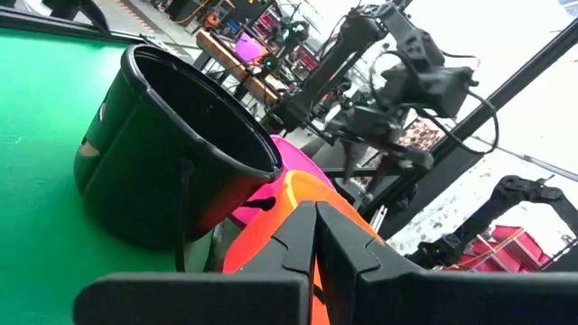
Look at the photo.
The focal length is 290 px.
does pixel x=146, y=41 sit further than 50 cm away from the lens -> Yes.
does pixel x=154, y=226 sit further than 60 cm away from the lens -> No.
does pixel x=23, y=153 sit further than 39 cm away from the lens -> No.
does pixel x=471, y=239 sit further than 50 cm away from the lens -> Yes.
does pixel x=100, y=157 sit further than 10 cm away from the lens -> Yes.
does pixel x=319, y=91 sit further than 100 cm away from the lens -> No.
